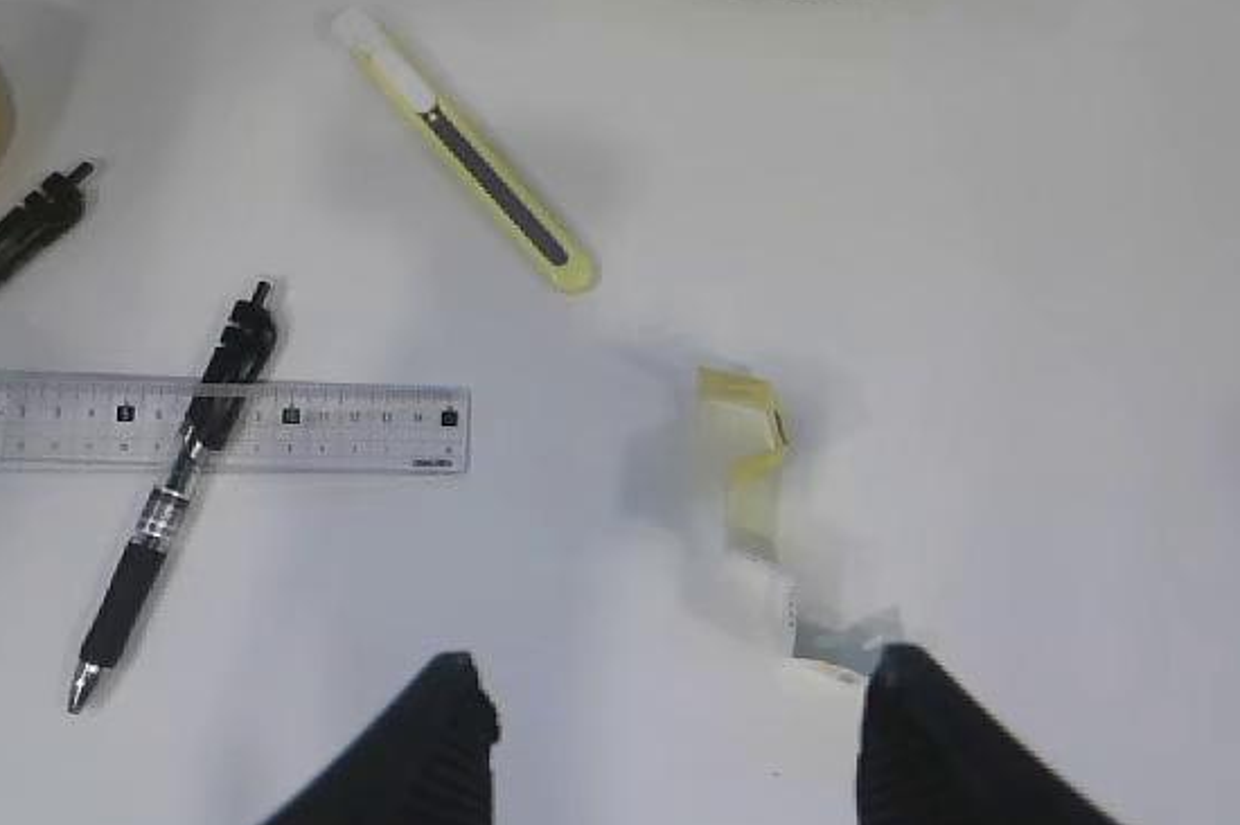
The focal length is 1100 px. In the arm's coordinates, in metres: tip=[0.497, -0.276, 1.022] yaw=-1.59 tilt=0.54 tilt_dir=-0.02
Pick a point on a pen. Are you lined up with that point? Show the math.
Pen: pixel (251, 334)
Where the gripper would land: (653, 612)
Gap right in the image: about -0.131 m
Gap up in the image: about 0.093 m
Image right, in the arm's axes = (cos(yaw), sin(yaw)) = (cos(-1.59), sin(-1.59)) = (-0.019, -1.000)
Image up, in the arm's axes = (-sin(yaw), cos(yaw)) = (1.000, -0.019)
Move = gap right * image right + gap up * image up = -0.131 * (-0.019, -1.000) + 0.093 * (1.000, -0.019) = (0.095, 0.129) m
Target = tip + move = (0.497, -0.276) + (0.095, 0.129) = (0.592, -0.147) m
Length of the move = sqrt(0.095^2 + 0.129^2) = 0.160 m
Lined up (within 0.02 m)? 0.160 >= 0.02, so no
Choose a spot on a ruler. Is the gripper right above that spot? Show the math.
Ruler: pixel (14, 418)
Where the gripper would land: (653, 612)
Gap right in the image: about -0.199 m
Gap up in the image: about 0.063 m
Image right, in the arm's axes = (cos(yaw), sin(yaw)) = (cos(-1.59), sin(-1.59)) = (-0.019, -1.000)
Image up, in the arm's axes = (-sin(yaw), cos(yaw)) = (1.000, -0.019)
Move = gap right * image right + gap up * image up = -0.199 * (-0.019, -1.000) + 0.063 * (1.000, -0.019) = (0.067, 0.198) m
Target = tip + move = (0.497, -0.276) + (0.067, 0.198) = (0.564, -0.078) m
Length of the move = sqrt(0.067^2 + 0.198^2) = 0.209 m
Lined up (within 0.02 m)? 0.209 >= 0.02, so no
